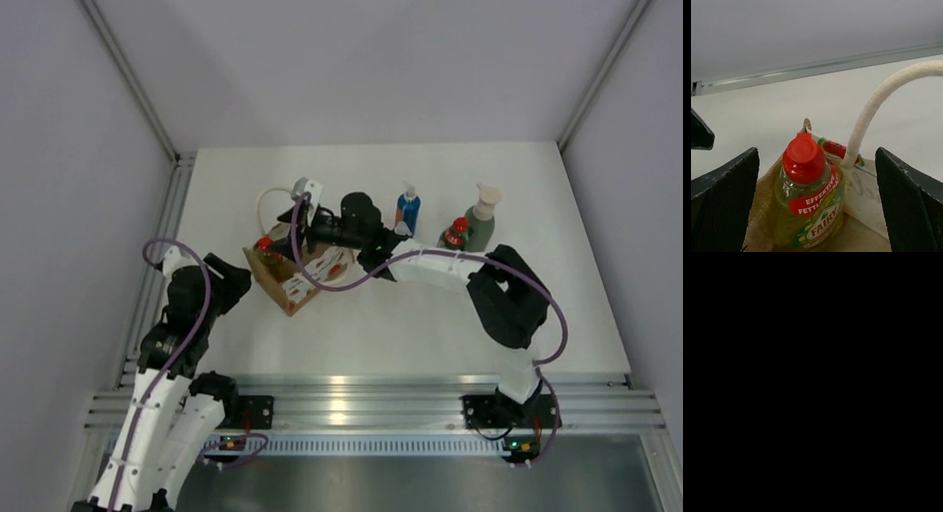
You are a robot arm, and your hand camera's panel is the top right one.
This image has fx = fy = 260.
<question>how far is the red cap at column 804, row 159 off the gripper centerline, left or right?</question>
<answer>0.8 cm to the left</answer>
